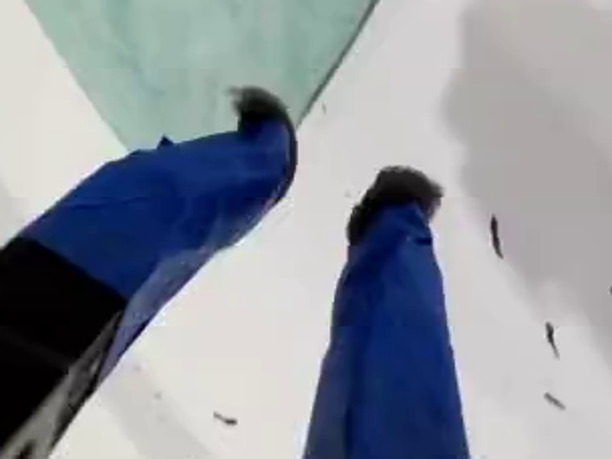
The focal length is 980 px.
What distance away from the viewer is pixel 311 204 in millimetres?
292

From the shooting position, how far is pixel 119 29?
0.33 meters

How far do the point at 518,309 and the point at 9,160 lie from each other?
21.8 cm

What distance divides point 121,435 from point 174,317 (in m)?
0.06

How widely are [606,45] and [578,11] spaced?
1.1 centimetres

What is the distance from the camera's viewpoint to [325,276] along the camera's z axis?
292 mm

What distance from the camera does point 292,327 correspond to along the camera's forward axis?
0.999 ft

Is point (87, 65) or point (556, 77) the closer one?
point (556, 77)

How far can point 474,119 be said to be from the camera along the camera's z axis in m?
0.25

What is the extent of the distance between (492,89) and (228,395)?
142mm

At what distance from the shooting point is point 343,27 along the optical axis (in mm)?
273

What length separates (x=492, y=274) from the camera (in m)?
0.26

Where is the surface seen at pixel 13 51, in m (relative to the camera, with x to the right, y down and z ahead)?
(-0.107, -0.065, 0.372)

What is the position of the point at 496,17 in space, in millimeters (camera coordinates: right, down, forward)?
(47, -52, 243)

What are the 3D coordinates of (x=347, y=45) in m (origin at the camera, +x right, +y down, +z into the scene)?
(0.011, -0.051, 0.274)

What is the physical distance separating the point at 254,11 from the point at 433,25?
0.06 m

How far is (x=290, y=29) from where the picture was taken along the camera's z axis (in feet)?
0.94

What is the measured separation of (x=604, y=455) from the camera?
0.24 m
